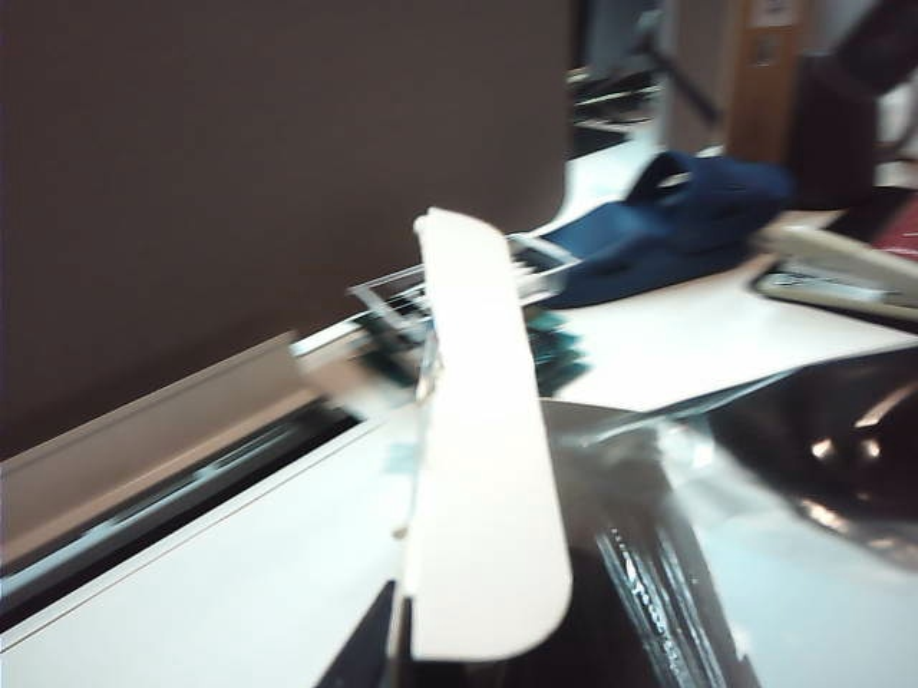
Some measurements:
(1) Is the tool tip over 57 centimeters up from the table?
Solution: no
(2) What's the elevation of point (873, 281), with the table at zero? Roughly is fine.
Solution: Measured up from the table, point (873, 281) is at 3 centimeters.
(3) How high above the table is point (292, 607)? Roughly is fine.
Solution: Measured up from the table, point (292, 607) is at 0 centimeters.
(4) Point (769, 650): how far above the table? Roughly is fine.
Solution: Relative to the table, the height of point (769, 650) is 2 centimeters.
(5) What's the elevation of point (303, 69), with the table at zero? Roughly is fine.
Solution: Point (303, 69) is 25 centimeters above the table.
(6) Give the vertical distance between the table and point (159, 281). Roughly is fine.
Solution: Measured up from the table, point (159, 281) is at 13 centimeters.
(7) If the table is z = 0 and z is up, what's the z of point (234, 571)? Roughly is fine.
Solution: Measured up from the table, point (234, 571) is at 0 centimeters.
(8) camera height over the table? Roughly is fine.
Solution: The lens's height over the table is 32 centimeters.
